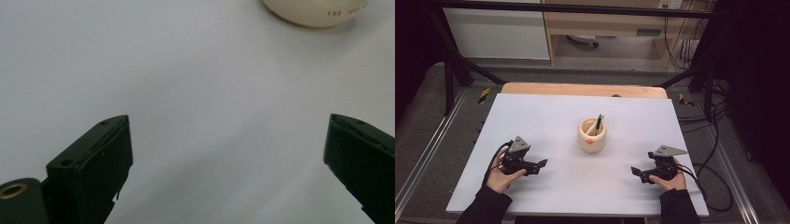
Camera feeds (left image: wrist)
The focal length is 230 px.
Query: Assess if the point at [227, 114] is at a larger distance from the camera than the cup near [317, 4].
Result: No.
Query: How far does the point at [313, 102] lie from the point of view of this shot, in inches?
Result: 6.3 in from the camera.
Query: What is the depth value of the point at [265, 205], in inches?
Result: About 4.9 in.
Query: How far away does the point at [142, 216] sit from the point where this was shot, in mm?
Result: 122 mm or so.
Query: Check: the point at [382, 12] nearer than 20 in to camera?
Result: Yes.
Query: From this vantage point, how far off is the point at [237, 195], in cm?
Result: Close to 12.7 cm.
